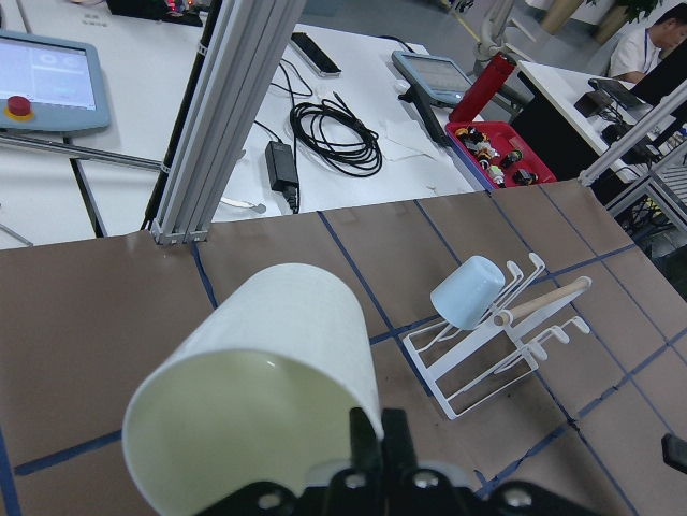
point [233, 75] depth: 48.0 centimeters
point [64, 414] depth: 47.6 centimeters
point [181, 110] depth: 50.1 centimeters
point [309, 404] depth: 18.7 centimeters
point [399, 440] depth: 13.6 centimeters
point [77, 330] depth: 53.5 centimeters
